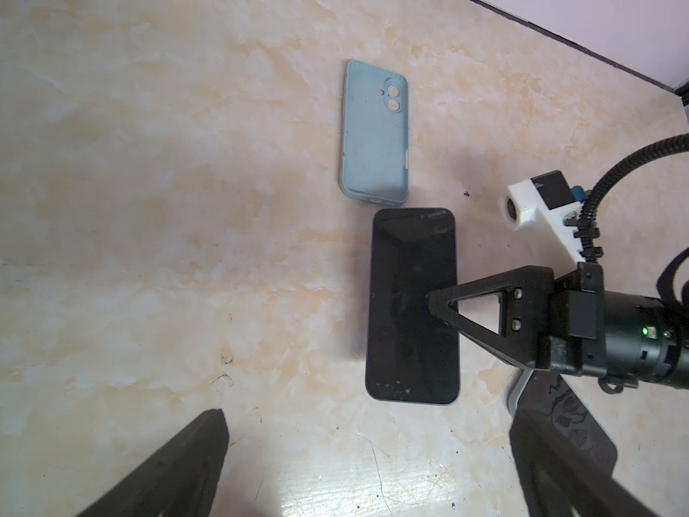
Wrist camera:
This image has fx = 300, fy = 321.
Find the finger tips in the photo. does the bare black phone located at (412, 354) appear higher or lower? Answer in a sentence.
The bare black phone located at (412, 354) is higher in the photo.
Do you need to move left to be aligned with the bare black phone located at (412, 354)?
no
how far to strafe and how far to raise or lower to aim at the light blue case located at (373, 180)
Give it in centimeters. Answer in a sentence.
Move 1.0 cm to the right and 1.3 cm up.
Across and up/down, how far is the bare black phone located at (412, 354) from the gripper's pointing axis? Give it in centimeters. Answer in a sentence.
Aligning the claw with the bare black phone located at (412, 354) in the tool frame takes 3.7 cm to the right and 7.9 cm down.
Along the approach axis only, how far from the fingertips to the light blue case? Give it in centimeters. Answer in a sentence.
The light blue case is 25.1 cm ahead.
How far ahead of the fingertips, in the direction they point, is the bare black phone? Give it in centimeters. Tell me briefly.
11.3 cm in the pointing direction.
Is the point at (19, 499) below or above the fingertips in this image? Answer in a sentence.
The point at (19, 499) appears below the fingertips in the image.
